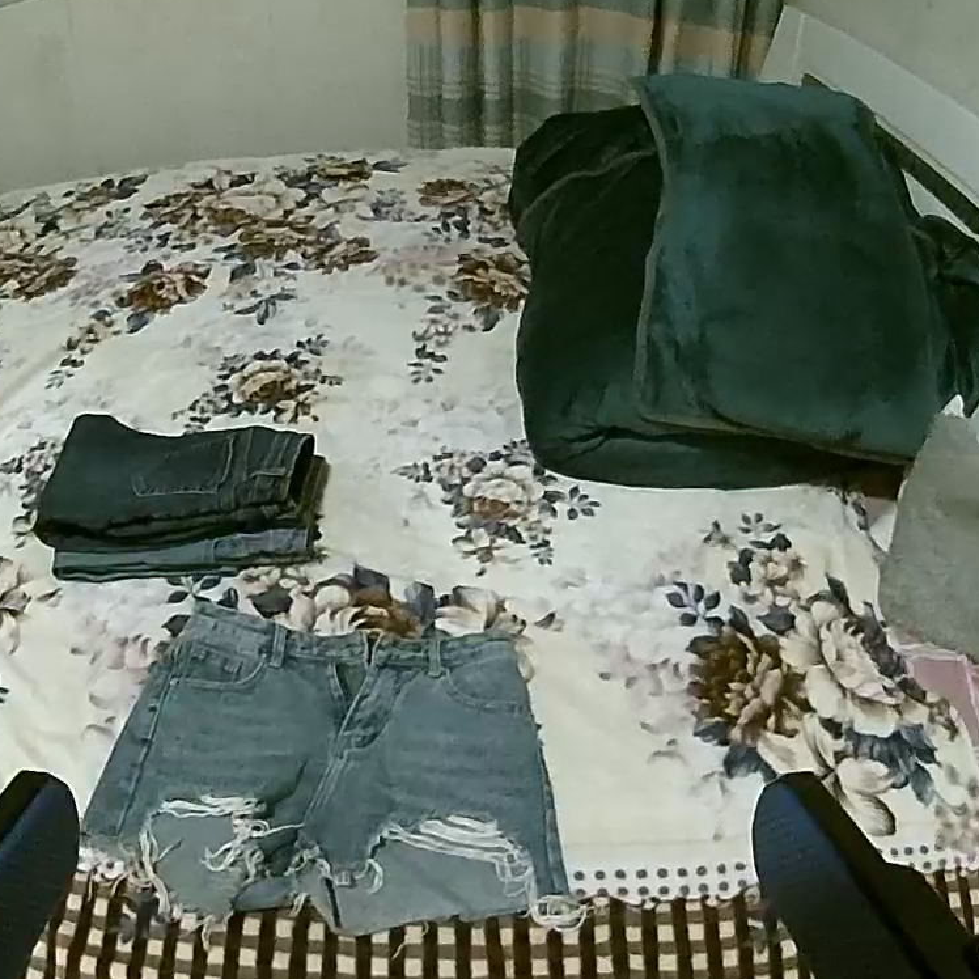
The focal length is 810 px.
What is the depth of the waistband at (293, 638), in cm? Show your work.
Actual size ≈ 34.1 cm
Edge pixels: (186, 626), (477, 659)
Size in the image = √((477 - 186)² + (659 - 626)²) = 293 px
Distance from the camera = focal length · actual size / size in the image = 810 · 34.1 / 293 = 94.3 cm
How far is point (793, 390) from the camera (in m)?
0.922
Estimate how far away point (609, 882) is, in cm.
72.0
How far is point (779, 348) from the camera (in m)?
0.926
